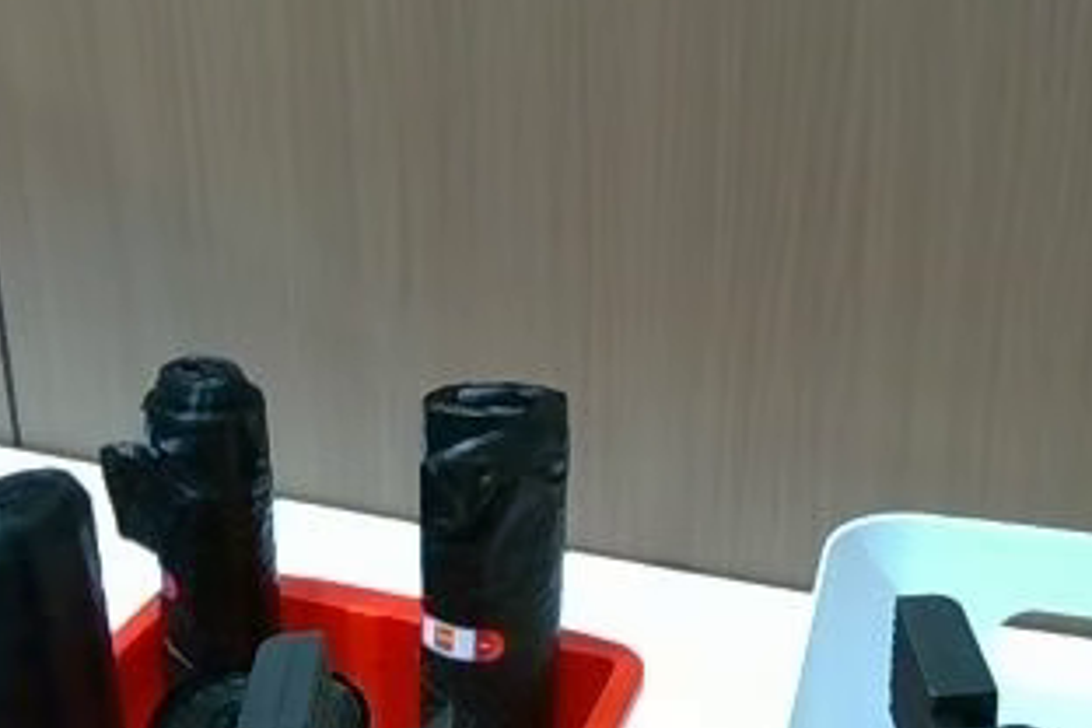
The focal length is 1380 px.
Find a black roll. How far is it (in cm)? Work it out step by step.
Pixel: (498, 449)
Endpoints: (425, 635), (554, 635)
Size in the image = 554 - 425 = 129 px
Actual size: about 4.1 cm
Depth = focal length * actual size / size in the image = 1380 * 4.1 / 129 = 43.9 cm
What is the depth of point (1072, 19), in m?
0.52
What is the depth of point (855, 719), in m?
0.46
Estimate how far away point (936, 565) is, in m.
0.46
